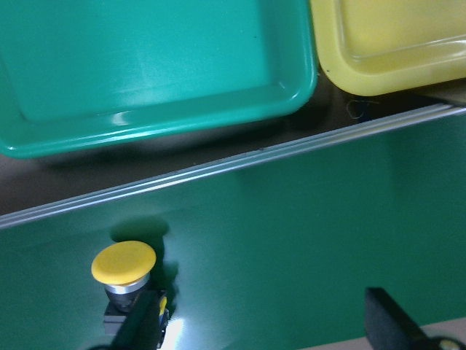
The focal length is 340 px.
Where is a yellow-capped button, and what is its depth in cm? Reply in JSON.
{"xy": [124, 262], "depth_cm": 21.2}
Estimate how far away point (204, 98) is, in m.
0.26
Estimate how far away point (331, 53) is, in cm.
21.9
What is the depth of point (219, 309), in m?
0.24
